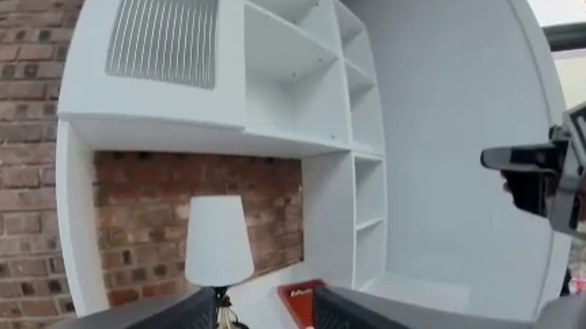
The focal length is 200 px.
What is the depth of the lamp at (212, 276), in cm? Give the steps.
Actual span ≈ 12.7 cm
Edges: (186, 276), (248, 276)
Span in the image = 248 − 186 = 62 px
Distance = focal length × actual span ÷ span in the image = 200 × 12.7 ÷ 62 = 41.0 cm
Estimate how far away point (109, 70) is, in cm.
23.4
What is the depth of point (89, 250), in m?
0.32
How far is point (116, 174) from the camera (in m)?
0.50
